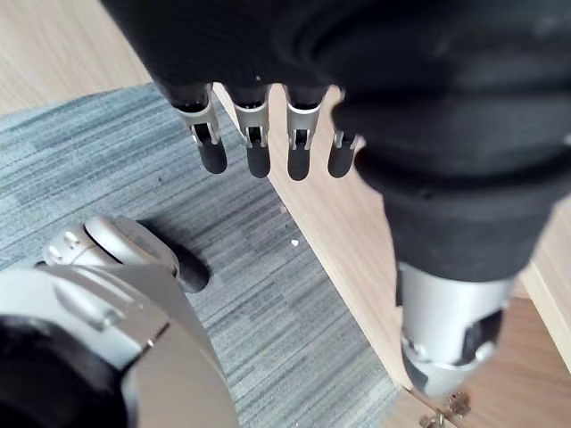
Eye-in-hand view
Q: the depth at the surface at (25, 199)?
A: 0.497 metres.
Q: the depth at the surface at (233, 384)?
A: 0.558 metres.
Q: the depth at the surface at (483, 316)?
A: 0.051 metres.
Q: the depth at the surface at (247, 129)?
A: 0.143 metres.
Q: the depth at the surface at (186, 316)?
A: 0.123 metres.
